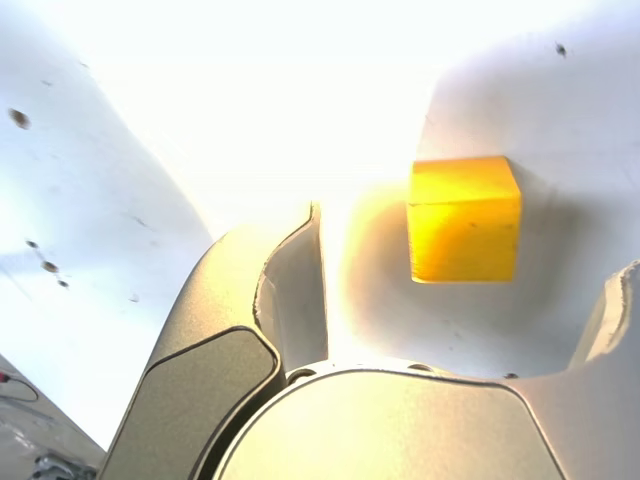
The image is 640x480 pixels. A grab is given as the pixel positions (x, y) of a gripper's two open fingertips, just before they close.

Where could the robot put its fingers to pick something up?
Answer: [[388, 208], [535, 201]]

